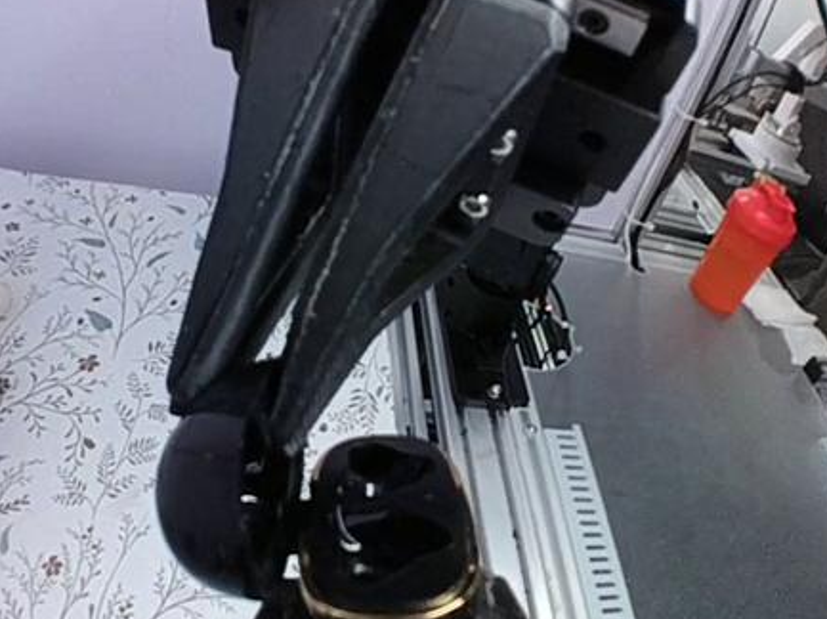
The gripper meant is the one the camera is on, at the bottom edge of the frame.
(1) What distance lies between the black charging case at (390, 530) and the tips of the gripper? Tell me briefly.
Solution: Roughly 19 mm.
